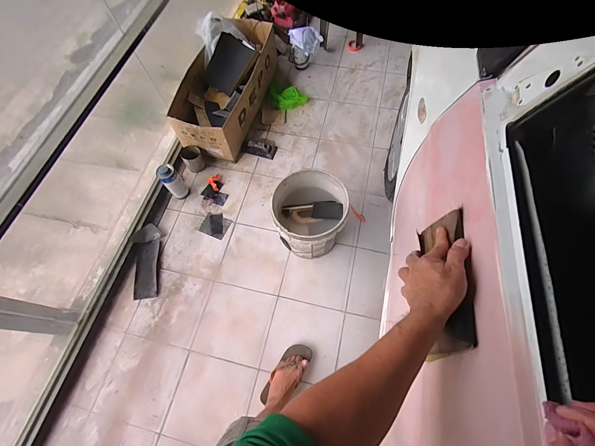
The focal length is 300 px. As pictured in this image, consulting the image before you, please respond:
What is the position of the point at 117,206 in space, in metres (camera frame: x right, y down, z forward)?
(-1.451, -0.132, 2.394)

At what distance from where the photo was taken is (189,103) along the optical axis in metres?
1.595

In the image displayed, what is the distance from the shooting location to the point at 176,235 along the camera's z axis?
1.524 m

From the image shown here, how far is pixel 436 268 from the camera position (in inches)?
16.42

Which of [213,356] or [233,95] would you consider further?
[233,95]

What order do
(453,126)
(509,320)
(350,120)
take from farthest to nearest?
(350,120) → (453,126) → (509,320)

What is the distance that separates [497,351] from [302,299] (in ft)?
3.427

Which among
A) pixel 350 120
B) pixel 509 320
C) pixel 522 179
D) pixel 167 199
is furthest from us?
pixel 350 120

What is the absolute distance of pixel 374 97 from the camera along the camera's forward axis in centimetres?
186.9

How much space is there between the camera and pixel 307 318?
132.6cm

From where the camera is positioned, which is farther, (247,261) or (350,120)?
(350,120)

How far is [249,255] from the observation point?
4.659ft

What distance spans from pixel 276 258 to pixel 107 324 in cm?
82.6

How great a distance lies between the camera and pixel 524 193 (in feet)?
1.430

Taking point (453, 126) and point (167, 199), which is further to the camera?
point (167, 199)

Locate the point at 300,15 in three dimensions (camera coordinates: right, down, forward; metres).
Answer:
(0.017, -1.454, 2.086)

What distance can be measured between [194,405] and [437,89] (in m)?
1.522

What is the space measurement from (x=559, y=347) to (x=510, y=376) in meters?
0.066

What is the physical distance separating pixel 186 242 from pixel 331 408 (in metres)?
1.344

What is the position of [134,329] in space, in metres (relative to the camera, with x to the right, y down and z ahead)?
(-0.746, 0.484, 1.352)

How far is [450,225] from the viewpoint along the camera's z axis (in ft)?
1.629

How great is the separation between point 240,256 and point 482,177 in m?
1.123

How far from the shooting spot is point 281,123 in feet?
5.890
